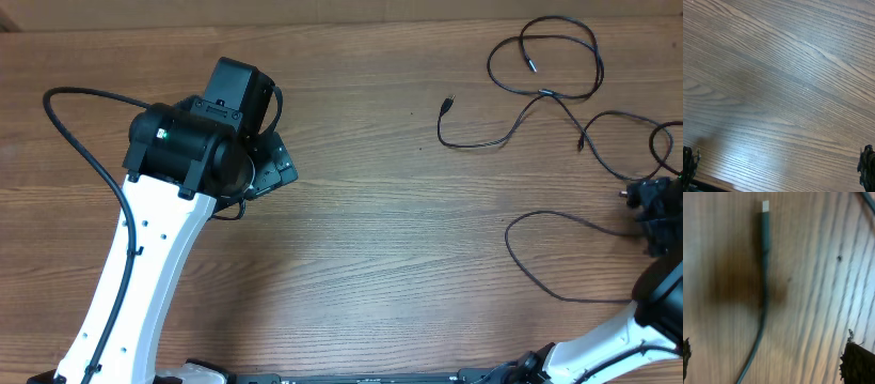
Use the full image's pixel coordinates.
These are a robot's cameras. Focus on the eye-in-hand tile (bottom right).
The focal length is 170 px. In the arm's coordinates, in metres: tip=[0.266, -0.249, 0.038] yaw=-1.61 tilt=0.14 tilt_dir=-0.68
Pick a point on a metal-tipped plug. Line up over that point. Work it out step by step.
Metal-tipped plug: at (765, 207)
Where the gripper would land: (763, 314)
Gap right in the picture ≈ 0.002 m
Gap up in the picture ≈ 0.077 m
Picture right, in the arm's axes = (cos(yaw), sin(yaw)) = (cos(-1.61), sin(-1.61)) = (-0.039, -0.999)
Picture up, in the arm's axes = (-sin(yaw), cos(yaw)) = (0.999, -0.039)
Move = gap right · picture right + gap up · picture up = 0.002 · (-0.039, -0.999) + 0.077 · (0.999, -0.039) = (0.077, -0.005) m
Goal = tip + move = (0.266, -0.249) + (0.077, -0.005) = (0.343, -0.254) m
Length of the move = √(0.077² + (-0.005)²) = 0.077 m
Lined up already (within 0.02 m)? 0.077 ≥ 0.02, so no
